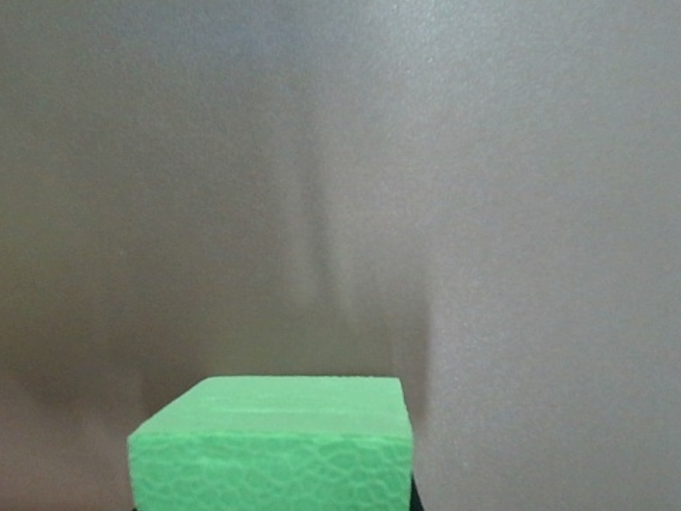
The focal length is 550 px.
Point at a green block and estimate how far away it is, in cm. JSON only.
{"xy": [270, 480], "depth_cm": 10.8}
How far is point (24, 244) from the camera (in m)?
0.166
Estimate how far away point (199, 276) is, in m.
0.167
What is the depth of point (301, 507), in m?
0.109
